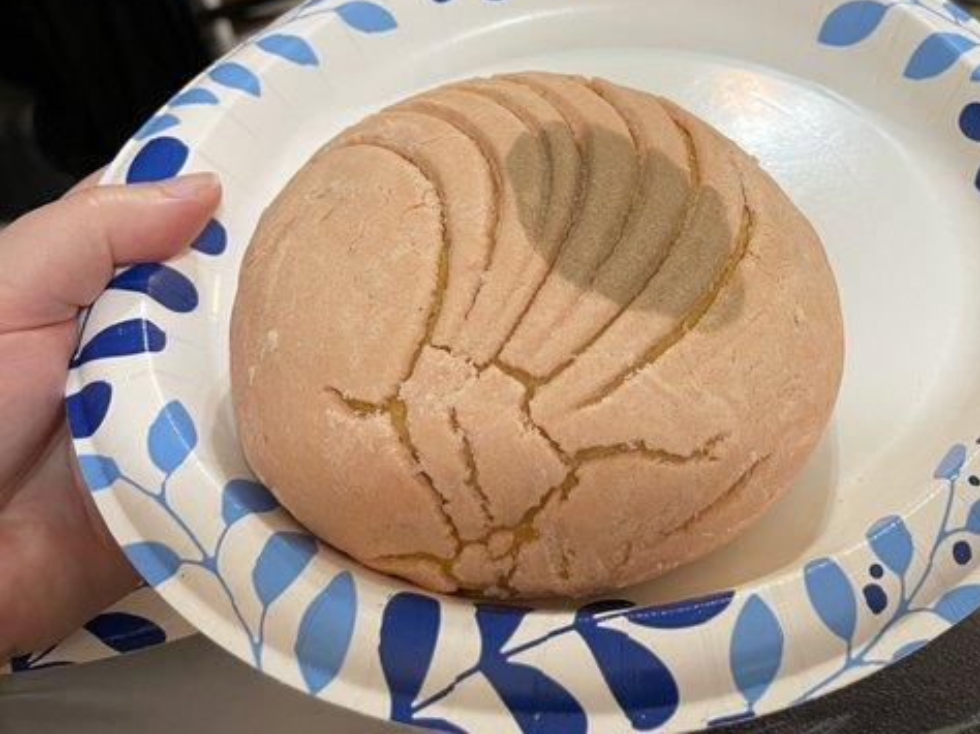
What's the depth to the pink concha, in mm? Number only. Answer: 338
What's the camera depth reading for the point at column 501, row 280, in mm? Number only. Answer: 346
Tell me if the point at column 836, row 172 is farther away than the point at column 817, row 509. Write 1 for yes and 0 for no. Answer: 1
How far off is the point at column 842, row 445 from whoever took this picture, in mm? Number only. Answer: 379
